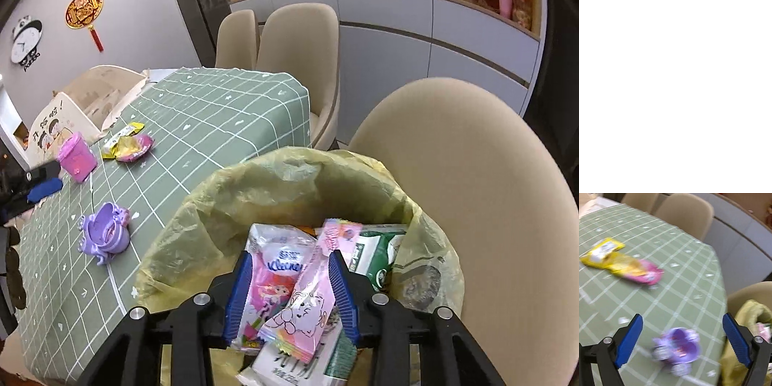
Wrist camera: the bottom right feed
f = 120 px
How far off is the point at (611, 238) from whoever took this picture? around 31.8 centimeters
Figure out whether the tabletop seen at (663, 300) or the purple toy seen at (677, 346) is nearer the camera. the purple toy
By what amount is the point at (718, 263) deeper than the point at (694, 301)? around 12.9 centimeters
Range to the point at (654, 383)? around 15.7 centimeters
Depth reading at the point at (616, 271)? around 24.5 centimeters
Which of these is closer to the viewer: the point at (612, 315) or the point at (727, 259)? the point at (612, 315)
